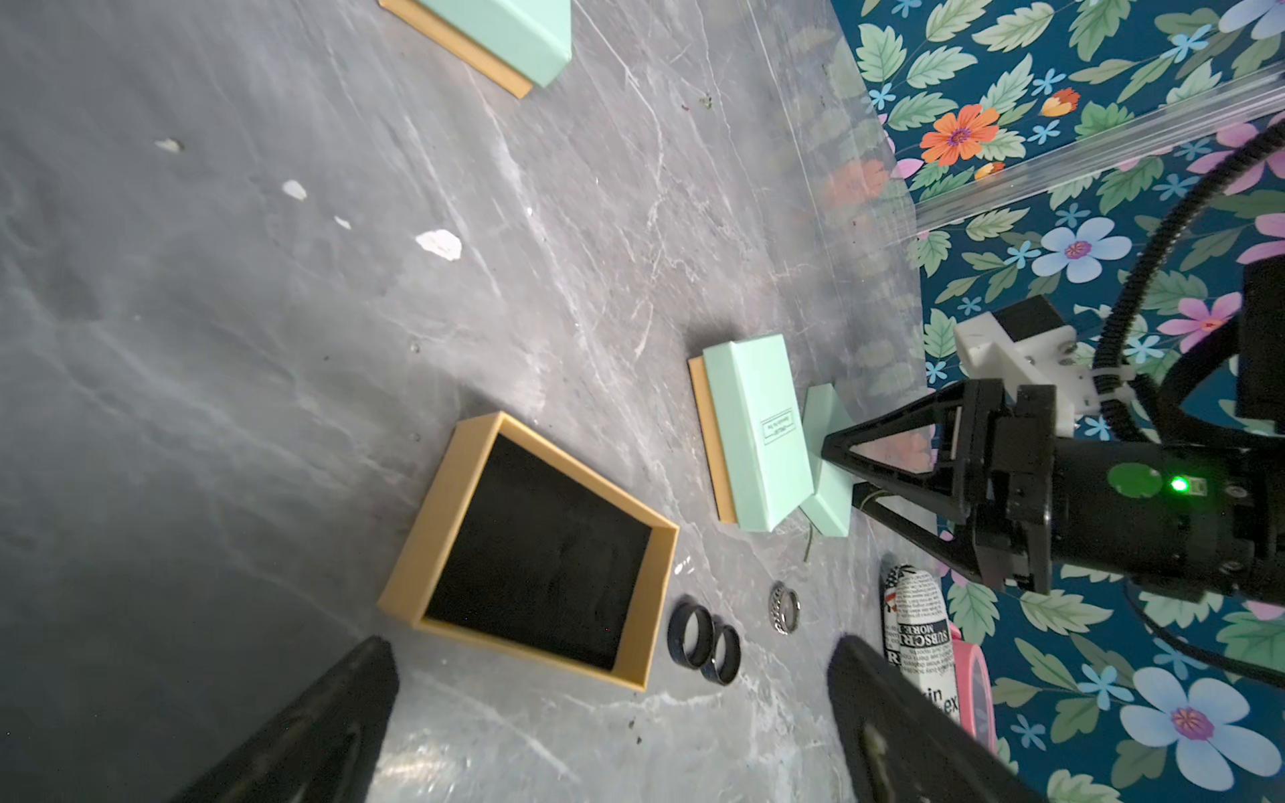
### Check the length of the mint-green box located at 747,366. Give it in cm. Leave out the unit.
7.7

